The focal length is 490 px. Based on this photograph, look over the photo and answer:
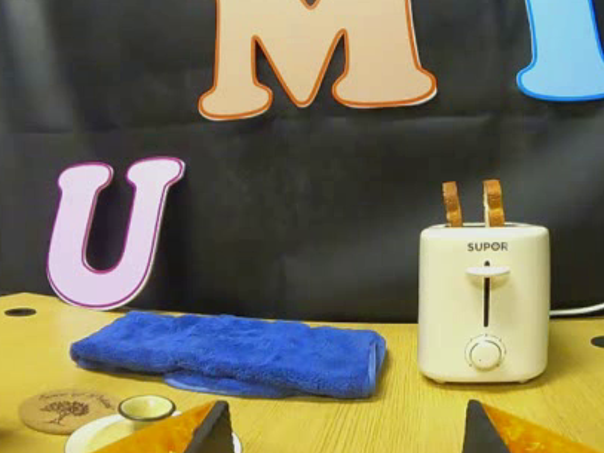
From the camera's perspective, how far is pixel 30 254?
3.113 feet

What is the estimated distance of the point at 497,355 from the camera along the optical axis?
0.423 metres

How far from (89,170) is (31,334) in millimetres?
431

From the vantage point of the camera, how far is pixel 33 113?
93.8cm

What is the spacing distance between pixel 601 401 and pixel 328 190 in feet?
1.768

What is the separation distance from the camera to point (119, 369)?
1.619ft

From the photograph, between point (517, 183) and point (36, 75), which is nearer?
point (517, 183)

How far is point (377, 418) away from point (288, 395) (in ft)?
0.321

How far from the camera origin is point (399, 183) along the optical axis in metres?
0.731

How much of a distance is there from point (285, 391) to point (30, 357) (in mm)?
343

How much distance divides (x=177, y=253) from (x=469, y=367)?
1.944 ft

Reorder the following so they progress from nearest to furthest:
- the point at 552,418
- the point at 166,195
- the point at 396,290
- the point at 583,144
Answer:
the point at 552,418 < the point at 583,144 < the point at 396,290 < the point at 166,195

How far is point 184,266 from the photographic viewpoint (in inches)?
34.04

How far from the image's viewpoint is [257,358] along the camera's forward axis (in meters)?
0.474

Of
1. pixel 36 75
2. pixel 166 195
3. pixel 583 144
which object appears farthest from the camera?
pixel 36 75

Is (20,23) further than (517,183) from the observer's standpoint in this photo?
Yes

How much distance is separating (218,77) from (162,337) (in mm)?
491

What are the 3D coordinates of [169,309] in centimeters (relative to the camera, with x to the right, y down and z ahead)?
(-25.6, 18.2, 88.0)

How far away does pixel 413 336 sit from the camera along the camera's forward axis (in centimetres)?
66.0

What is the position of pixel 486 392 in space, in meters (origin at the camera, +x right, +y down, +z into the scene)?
(0.177, 0.190, 0.419)

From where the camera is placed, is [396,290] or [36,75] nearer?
[396,290]

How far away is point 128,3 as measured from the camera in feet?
2.756

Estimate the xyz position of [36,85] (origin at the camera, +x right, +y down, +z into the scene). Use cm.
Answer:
(-62.4, -35.3, 93.3)
